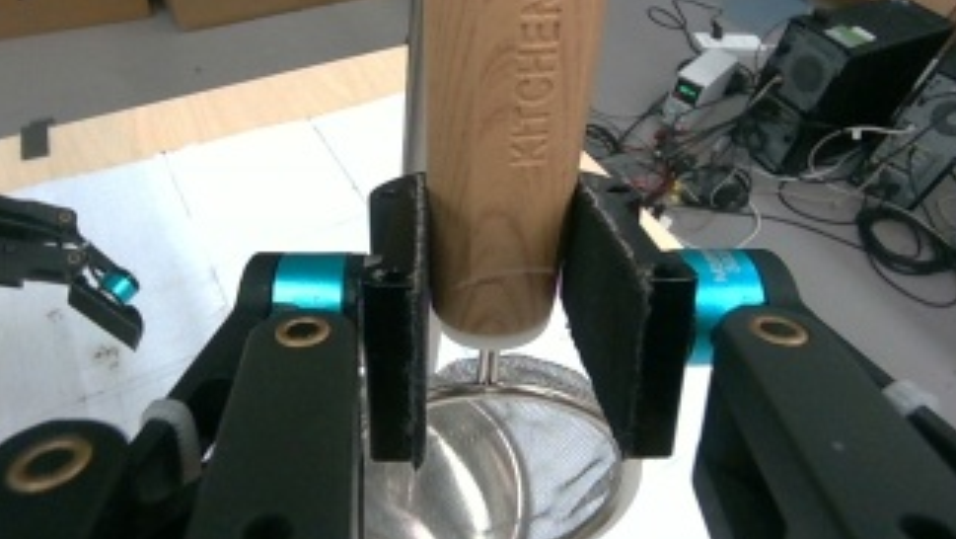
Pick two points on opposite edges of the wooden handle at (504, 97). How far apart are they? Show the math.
True size ≈ 2.3 cm
Opposite edges: (426, 96), (586, 99)
Apparent size = √((586 - 426)² + (99 - 96)²) = 160 px
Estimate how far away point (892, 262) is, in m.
1.437
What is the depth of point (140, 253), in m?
0.459
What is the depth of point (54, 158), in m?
0.543
